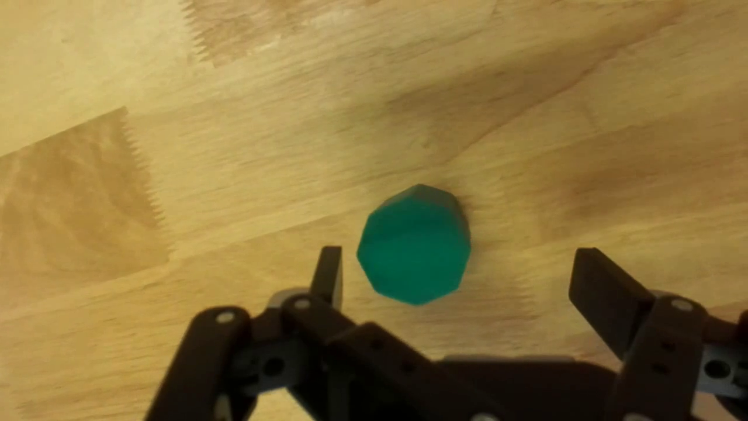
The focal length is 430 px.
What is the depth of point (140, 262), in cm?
21.4
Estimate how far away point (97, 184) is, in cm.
21.1
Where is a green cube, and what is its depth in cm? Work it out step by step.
Position in the image: (415, 252)
Edges: (364, 227), (467, 260)
Apparent size = √((467 − 364)² + (260 − 227)²) = 108 px
Physical size ≈ 3.7 cm
Distance from the camera = focal length × physical size ÷ apparent size = 430 × 3.7 ÷ 108 = 14.7 cm
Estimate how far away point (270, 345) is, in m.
0.11
